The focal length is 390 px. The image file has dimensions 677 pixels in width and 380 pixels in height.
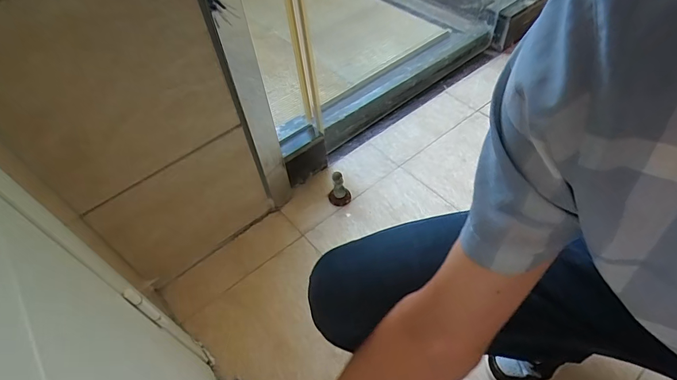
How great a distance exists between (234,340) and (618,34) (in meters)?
0.726

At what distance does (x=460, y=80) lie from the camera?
3.739ft

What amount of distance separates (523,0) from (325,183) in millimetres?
847

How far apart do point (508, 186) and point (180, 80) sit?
0.496 meters

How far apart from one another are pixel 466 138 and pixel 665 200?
82.4 cm

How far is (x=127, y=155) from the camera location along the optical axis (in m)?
0.602

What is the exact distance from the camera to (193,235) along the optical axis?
783 millimetres

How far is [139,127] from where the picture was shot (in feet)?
1.933

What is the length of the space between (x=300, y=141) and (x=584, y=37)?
2.337ft

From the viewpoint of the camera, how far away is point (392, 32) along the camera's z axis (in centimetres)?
130.8

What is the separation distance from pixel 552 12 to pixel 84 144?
59.1cm

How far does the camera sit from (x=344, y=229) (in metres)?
0.855

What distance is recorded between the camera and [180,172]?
0.671 m

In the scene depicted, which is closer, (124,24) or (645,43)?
(645,43)

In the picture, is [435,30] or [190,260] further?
[435,30]

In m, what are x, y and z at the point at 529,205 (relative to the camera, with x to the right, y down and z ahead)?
(0.121, 0.010, 0.248)

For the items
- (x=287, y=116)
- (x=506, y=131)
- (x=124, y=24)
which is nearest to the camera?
(x=506, y=131)

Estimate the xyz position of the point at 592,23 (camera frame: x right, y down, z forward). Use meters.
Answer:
(0.124, -0.082, 0.190)

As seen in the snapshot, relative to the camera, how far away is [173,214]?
0.721m

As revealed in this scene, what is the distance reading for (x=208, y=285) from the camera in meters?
0.797

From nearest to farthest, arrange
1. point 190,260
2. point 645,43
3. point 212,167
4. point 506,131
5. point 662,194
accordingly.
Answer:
point 645,43
point 662,194
point 506,131
point 212,167
point 190,260

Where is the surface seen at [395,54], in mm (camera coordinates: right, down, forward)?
(180, -433, 1239)

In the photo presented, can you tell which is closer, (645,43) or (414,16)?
(645,43)
